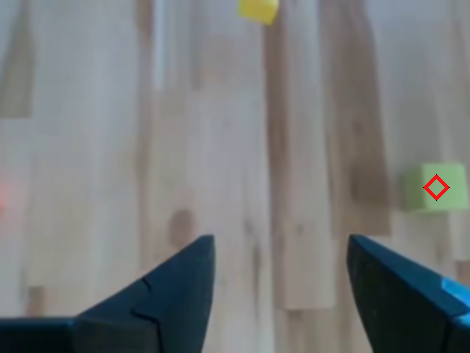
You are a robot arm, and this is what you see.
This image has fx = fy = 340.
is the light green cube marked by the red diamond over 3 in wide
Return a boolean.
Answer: false
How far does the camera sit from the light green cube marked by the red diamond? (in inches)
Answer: approximately 8.8 in
